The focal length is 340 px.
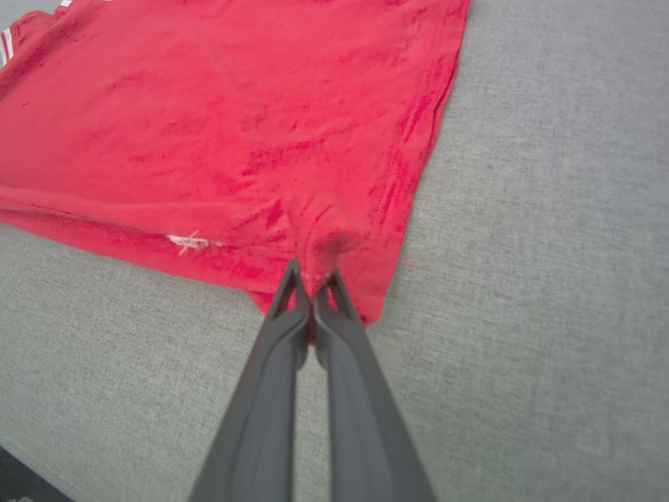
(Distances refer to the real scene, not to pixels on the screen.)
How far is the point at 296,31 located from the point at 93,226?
0.210m

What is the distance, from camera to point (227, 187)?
204mm

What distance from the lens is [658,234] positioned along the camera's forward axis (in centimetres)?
16.8

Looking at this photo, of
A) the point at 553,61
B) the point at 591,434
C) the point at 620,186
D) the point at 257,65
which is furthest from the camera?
the point at 257,65

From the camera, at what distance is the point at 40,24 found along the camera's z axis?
30.8 cm

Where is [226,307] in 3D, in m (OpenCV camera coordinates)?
(-0.058, 0.031, 0.180)

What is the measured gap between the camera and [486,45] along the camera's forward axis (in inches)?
9.11

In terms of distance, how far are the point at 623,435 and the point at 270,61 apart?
0.293 m

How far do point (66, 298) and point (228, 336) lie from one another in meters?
0.116

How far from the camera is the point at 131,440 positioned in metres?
0.166

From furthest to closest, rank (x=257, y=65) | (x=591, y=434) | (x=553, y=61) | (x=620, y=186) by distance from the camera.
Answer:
(x=257, y=65) → (x=553, y=61) → (x=620, y=186) → (x=591, y=434)

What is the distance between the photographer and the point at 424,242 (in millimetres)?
179

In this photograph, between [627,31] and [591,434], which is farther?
[627,31]

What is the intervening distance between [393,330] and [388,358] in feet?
0.044

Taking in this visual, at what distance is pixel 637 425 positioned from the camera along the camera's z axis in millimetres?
142

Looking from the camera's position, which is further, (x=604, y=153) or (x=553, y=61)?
(x=553, y=61)

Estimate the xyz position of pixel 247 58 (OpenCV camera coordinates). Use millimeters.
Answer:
(-67, -148, 254)

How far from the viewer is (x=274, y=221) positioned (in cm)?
18.3

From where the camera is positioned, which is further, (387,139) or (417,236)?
(387,139)

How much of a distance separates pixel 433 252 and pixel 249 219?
98 millimetres

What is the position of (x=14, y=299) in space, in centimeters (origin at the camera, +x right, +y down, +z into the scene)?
(-21.3, 3.3, 20.5)

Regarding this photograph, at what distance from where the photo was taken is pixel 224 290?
0.603 ft

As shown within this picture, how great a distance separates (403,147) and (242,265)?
11.3 cm
